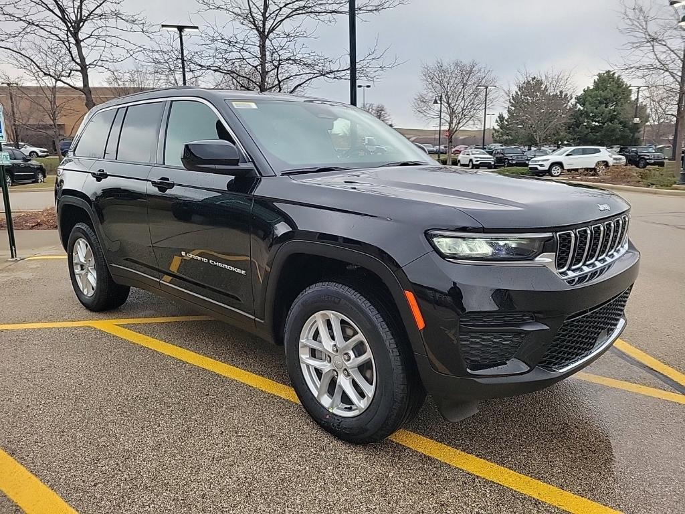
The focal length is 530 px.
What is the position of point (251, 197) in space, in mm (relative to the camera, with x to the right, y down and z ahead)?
(-527, -346, 3064)

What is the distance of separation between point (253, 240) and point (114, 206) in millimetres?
1802

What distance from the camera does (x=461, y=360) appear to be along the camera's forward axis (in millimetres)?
2301

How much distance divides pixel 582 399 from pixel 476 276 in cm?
163

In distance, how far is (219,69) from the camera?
1182cm

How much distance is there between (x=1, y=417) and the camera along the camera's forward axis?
10.1 feet

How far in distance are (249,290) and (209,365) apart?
96cm

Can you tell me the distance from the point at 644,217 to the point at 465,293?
1097 centimetres

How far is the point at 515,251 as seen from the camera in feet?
7.54

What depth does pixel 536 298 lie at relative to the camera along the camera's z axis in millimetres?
2256

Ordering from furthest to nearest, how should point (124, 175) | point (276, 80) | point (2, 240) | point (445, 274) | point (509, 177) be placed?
point (276, 80) → point (2, 240) → point (124, 175) → point (509, 177) → point (445, 274)

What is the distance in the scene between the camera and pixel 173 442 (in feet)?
9.25

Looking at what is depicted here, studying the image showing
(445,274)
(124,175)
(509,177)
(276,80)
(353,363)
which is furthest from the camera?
(276,80)

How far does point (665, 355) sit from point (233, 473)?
130 inches

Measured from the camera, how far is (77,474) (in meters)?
2.55

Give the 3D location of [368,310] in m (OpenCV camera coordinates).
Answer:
(0.13, 0.25, 2.54)

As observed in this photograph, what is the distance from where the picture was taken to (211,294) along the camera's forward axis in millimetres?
3488

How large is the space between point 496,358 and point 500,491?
2.12ft

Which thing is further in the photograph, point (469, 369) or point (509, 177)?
point (509, 177)

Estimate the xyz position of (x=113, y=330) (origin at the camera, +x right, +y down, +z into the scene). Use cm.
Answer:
(-196, 63, 455)

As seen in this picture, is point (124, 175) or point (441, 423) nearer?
point (441, 423)

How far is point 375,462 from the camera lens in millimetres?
2654

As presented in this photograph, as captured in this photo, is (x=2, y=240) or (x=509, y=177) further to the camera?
(x=2, y=240)
